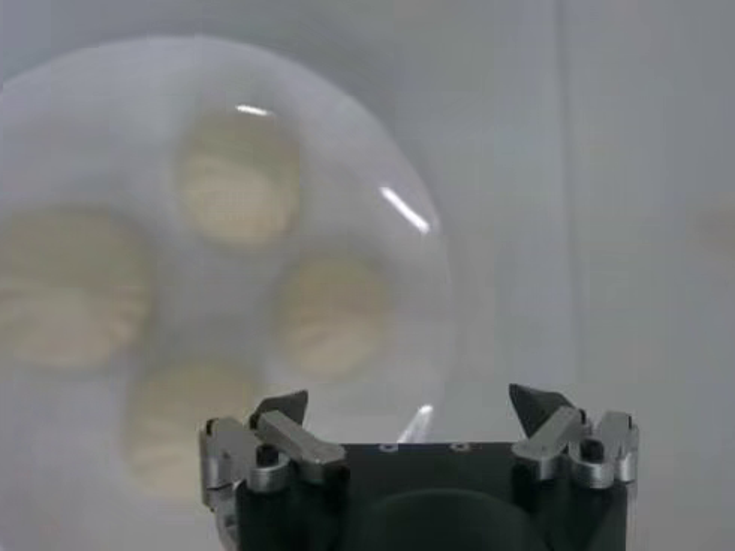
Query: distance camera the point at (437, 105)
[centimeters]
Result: Approximately 40.8cm.
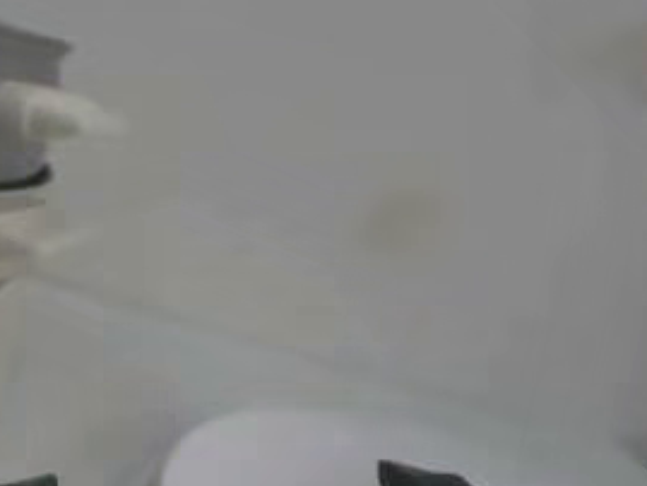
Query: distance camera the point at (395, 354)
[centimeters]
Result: Approximately 74.2cm.
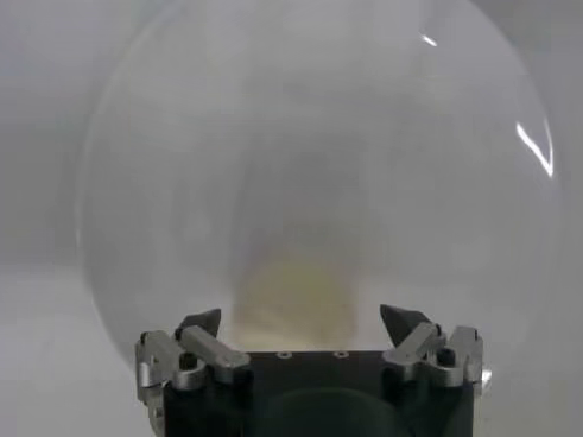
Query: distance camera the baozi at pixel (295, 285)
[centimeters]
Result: Approximately 25.7cm.
